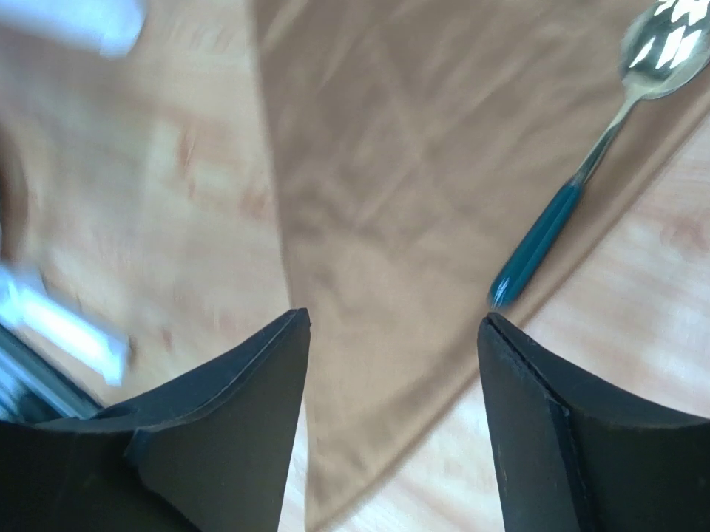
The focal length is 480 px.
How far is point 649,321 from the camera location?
0.811 ft

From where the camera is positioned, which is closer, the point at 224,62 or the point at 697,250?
the point at 697,250

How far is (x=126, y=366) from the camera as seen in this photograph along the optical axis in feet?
1.612

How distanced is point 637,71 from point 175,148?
349 millimetres

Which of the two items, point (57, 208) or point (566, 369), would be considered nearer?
point (566, 369)

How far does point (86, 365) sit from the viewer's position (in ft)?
1.741

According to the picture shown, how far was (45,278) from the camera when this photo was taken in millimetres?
549

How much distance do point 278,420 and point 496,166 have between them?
0.216 metres

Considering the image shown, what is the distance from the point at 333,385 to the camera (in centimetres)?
36.4

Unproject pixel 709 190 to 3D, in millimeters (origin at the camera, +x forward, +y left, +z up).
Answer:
(225, -179, 38)

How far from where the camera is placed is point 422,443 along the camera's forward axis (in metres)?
0.331

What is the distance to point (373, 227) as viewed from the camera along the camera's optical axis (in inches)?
12.86

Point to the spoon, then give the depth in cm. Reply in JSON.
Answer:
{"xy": [549, 229], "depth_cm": 26.6}

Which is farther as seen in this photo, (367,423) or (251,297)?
(251,297)

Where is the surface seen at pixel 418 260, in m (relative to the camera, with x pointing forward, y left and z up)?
(0.313, -0.043, 0.004)

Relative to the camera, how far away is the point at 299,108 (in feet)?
1.129

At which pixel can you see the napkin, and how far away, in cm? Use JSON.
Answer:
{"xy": [403, 188], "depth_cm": 31.1}

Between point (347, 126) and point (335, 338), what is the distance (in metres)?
0.152

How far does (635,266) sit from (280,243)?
0.798ft
